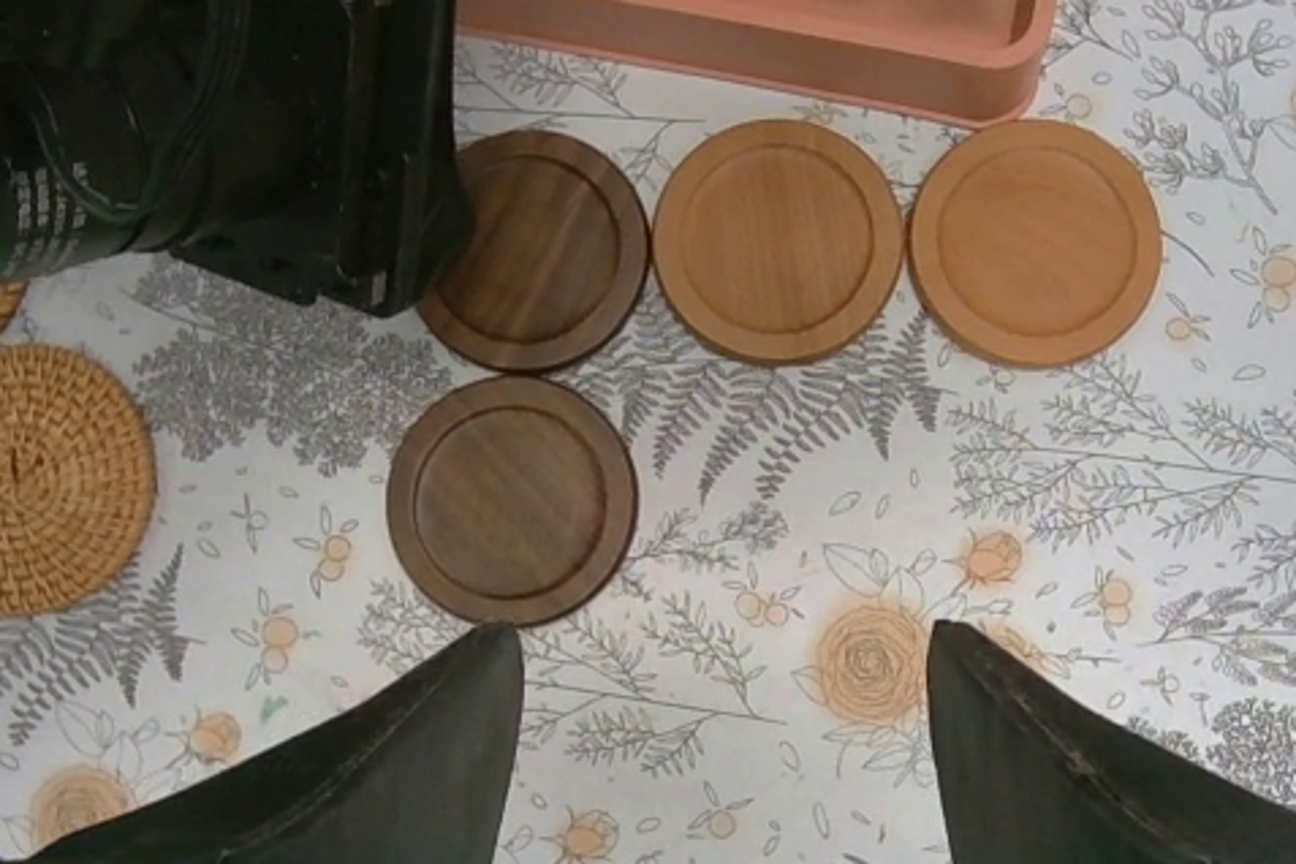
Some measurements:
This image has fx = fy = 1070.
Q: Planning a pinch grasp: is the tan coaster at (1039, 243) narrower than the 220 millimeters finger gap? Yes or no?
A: yes
